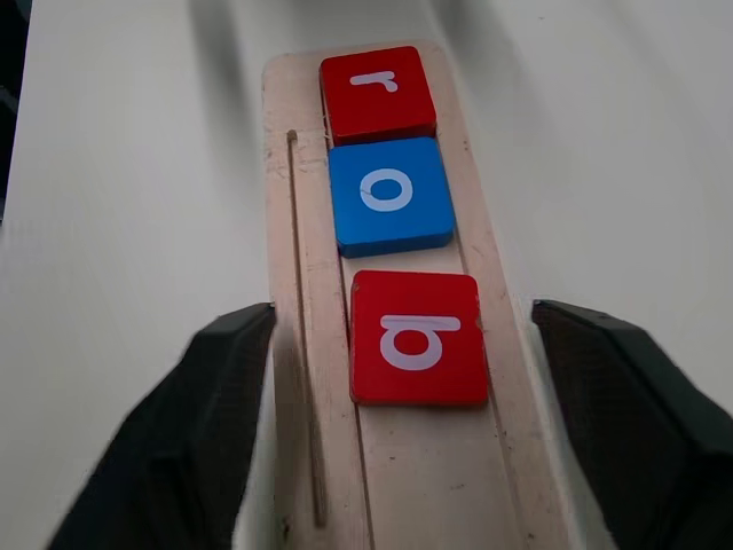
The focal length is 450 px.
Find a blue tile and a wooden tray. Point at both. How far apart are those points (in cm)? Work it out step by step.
Blue tile: at (391, 195), depth ≈ 10.8 cm
Wooden tray: at (401, 478), depth ≈ 9.2 cm
Offset in the image plane ≈ 6.1 cm
Depth offset = 10.8 - 9.2 = 1.6 cm
Total distance = √(offset in the image plane² + depth offset²) = √(6.1² + 1.6²) = 6.3 cm
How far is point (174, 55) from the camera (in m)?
0.143
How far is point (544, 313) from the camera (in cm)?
9.8
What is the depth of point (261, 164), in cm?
12.5
